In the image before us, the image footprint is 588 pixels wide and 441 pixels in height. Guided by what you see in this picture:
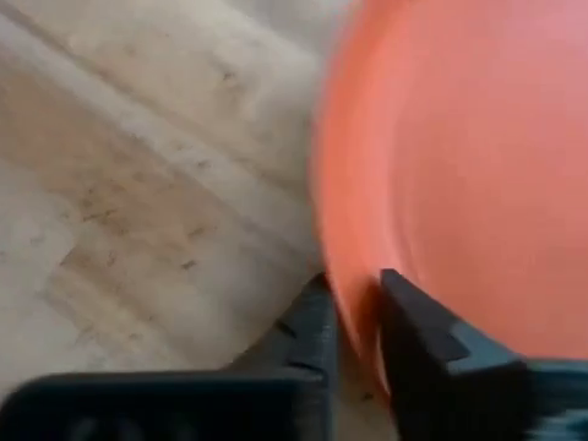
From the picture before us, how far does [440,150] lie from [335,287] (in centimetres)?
5.3

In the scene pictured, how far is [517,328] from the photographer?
10.7cm

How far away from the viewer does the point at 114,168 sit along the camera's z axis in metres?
0.135

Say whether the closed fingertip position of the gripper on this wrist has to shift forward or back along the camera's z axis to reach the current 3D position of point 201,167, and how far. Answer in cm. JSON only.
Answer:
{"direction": "forward", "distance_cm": 2.4}

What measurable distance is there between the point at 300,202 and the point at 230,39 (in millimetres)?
61

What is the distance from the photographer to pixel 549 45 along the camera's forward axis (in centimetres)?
11.5

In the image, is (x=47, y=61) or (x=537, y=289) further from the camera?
(x=47, y=61)

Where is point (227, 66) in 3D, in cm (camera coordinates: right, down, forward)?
(-2.2, -5.2, 13.6)

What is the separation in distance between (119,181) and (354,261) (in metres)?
0.082

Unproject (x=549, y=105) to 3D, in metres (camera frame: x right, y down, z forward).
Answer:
(0.076, -0.034, 0.114)

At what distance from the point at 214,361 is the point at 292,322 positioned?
0.195ft

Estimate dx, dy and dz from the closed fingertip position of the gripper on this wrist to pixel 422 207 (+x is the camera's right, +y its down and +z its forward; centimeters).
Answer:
(2.0, -2.2, 0.6)

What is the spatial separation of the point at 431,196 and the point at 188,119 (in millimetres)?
82

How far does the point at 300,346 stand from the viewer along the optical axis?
66mm

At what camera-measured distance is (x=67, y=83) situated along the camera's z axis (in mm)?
142

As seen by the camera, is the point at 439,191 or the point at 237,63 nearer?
the point at 439,191

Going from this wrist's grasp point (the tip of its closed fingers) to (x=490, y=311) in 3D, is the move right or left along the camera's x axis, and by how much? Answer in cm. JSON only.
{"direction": "right", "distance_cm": 3.8}

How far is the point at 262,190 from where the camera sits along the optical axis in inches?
5.06

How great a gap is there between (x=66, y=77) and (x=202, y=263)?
0.267ft

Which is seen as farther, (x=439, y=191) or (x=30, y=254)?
(x=30, y=254)

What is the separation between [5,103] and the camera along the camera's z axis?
5.64 inches

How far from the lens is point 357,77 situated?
0.371ft

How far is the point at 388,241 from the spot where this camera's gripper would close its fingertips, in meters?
0.016

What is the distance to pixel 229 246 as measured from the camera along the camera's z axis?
127 millimetres

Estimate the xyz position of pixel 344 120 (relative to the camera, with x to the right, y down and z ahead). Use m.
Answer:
(0.015, -0.028, 0.112)
